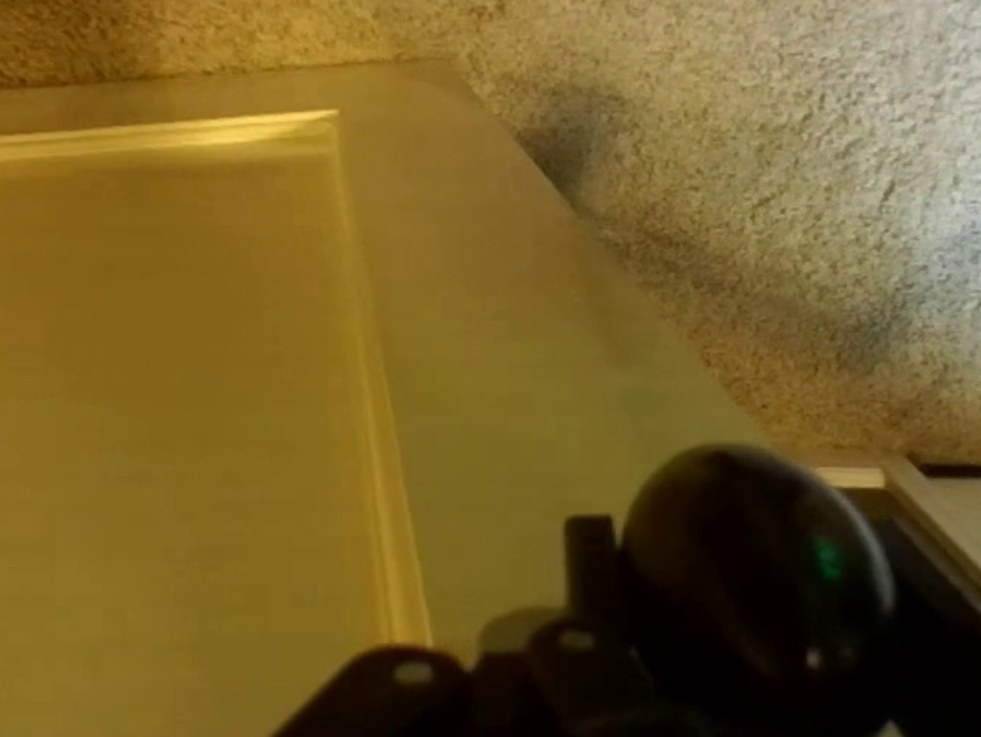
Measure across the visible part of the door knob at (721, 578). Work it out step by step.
True size ≈ 3.6 cm
Edges: (622, 552), (891, 625)
Size in pixels = √((891 - 622)² + (625 - 552)²) = 279 px
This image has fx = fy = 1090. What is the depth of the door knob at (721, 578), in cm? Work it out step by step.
Depth = focal length × true size / size in pixels = 1090 × 3.6 / 279 = 14.1 cm
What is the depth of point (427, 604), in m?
0.224
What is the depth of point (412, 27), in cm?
96.4
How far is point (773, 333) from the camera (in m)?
1.157
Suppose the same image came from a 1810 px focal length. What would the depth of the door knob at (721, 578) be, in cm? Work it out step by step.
Depth = focal length × true size / size in pixels = 1810 × 3.6 / 279 = 23.4 cm
